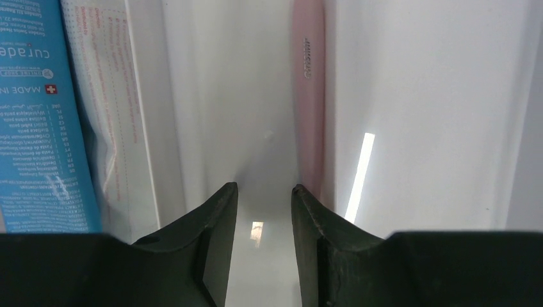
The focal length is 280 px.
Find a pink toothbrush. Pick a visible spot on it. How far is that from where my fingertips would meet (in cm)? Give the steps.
Where the fingertips would meet: at (262, 190), depth ≈ 14.9 cm
Pink toothbrush: at (308, 14), depth ≈ 13.1 cm
Ahead = object depth - fingertip depth = 13.1 - 14.9 = -1.8 cm
Right of the fingertips ≈ 2.2 cm
Down from the fingertips ≈ -8.6 cm
Total distance = √(ahead² + right² + down²) = √((-1.8)² + 2.2² + (-8.6)²) = 9.1 cm
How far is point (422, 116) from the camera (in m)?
0.14
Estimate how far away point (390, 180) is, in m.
0.15
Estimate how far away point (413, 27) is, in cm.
13.0
